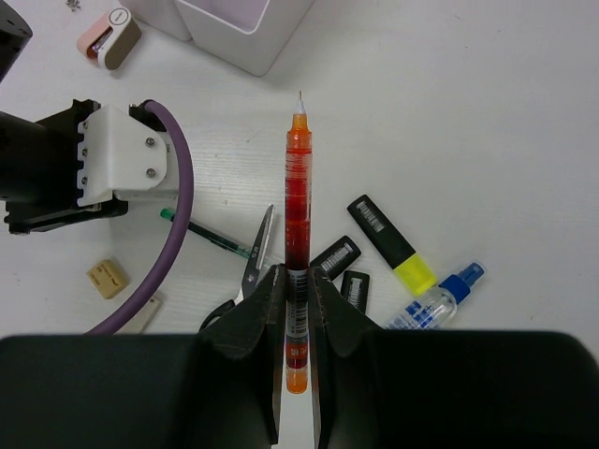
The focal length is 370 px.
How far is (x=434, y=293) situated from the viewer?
32.1 centimetres

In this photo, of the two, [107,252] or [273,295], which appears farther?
[107,252]

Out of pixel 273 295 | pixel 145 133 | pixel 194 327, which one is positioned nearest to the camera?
pixel 273 295

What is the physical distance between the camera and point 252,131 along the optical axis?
378 millimetres

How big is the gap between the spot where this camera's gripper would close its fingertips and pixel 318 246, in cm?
20.4

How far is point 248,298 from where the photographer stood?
10.5 centimetres

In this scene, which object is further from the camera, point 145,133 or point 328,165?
point 328,165

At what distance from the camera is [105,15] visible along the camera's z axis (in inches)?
15.17

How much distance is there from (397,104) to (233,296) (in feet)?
0.830

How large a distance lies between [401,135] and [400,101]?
37 mm

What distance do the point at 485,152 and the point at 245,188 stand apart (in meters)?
0.240

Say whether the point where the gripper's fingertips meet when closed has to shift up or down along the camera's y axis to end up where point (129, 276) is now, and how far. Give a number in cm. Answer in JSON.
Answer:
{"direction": "down", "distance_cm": 3.1}

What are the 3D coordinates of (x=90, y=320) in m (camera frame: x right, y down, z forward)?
(-0.196, 0.093, 0.348)

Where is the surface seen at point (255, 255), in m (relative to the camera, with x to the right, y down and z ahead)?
(-0.037, 0.030, 0.341)

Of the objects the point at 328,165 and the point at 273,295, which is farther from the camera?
the point at 328,165

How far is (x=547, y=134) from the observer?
0.364 m

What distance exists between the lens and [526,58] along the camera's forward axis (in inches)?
15.01

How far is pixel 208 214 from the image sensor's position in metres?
0.363

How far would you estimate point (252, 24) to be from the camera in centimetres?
39.4

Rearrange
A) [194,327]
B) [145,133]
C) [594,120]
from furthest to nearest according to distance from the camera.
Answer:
[594,120], [194,327], [145,133]

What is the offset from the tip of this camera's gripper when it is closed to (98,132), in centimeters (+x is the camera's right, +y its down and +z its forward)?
(-12.0, -7.6, 7.3)

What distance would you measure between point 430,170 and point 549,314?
17.0cm

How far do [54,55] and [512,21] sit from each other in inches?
19.74

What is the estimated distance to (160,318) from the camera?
345mm

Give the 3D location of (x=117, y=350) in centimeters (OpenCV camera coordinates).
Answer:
(-1.6, 1.2, 3.3)

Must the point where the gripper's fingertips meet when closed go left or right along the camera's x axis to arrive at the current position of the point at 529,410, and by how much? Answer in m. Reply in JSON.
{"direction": "right", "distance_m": 0.019}

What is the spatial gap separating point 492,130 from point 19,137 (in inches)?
15.46
